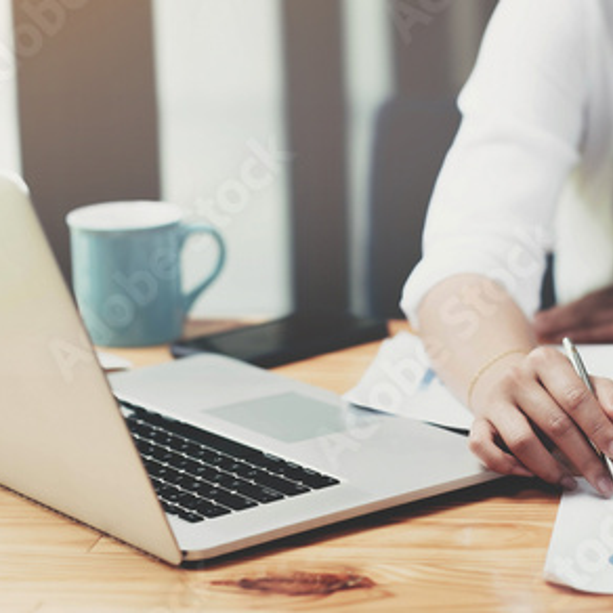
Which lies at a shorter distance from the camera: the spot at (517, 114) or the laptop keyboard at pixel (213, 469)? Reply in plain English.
The laptop keyboard at pixel (213, 469) is in front.
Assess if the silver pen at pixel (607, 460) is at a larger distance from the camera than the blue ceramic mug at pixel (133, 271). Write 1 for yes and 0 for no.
0
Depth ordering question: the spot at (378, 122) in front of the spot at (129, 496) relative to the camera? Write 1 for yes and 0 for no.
0
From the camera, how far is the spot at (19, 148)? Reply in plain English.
6.2 feet.
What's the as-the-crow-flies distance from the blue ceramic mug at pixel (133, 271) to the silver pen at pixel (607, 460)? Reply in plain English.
They're about 1.6 feet apart.
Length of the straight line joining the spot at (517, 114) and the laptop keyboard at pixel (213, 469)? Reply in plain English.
Roughly 1.6 feet in a straight line.
